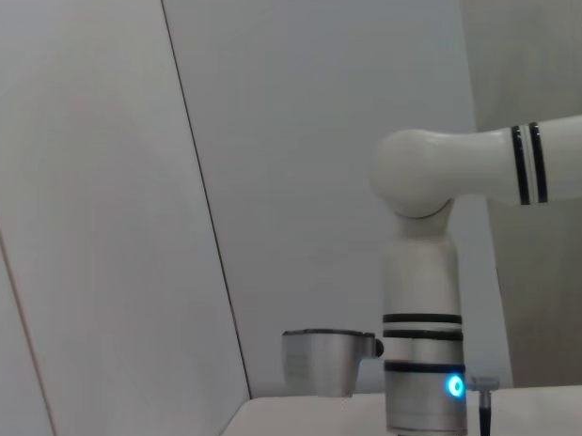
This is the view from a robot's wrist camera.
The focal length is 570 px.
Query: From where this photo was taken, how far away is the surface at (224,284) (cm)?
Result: 87.6 cm
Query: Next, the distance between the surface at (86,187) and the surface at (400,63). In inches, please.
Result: 16.8 in
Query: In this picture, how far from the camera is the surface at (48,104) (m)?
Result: 0.559 m
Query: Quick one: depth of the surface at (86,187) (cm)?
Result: 59.6 cm
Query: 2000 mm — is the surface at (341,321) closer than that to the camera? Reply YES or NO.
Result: YES
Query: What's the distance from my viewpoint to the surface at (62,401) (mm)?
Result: 524 mm
